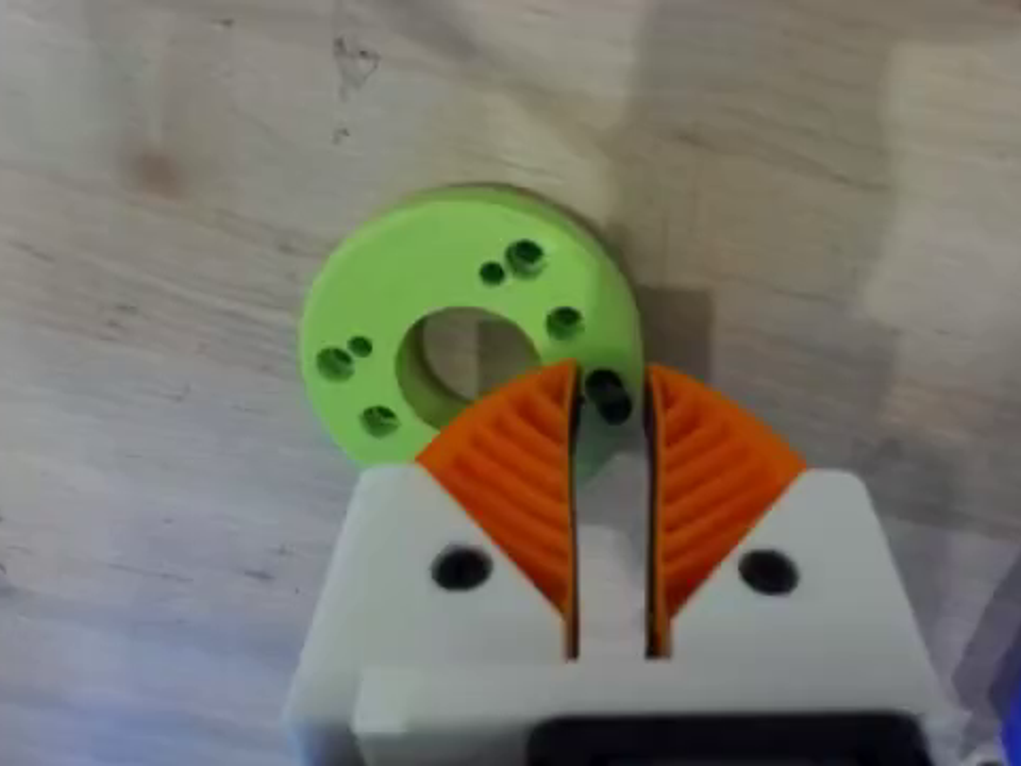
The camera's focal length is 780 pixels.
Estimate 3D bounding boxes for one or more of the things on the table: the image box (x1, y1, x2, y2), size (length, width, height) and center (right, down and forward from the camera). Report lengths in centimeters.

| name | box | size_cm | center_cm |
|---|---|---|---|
| green plastic ring | [300, 187, 645, 464] | [8.7, 6.0, 2.8] | [-1.4, -1.7, 20.2] |

